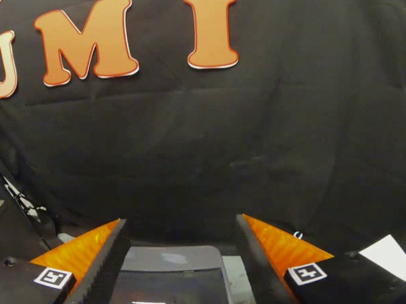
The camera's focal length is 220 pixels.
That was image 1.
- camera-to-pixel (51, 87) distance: 24.8in
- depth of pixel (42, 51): 21.3in
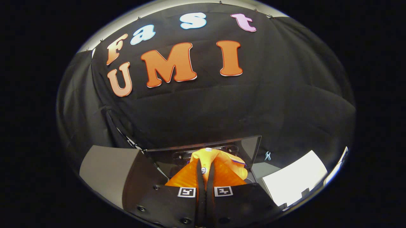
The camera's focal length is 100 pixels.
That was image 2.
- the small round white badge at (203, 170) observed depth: 4.2in
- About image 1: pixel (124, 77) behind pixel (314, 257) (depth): 22.4in
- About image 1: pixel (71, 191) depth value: 37.2in
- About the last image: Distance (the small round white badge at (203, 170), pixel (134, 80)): 32.4in
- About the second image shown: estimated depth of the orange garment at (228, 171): 4.0in
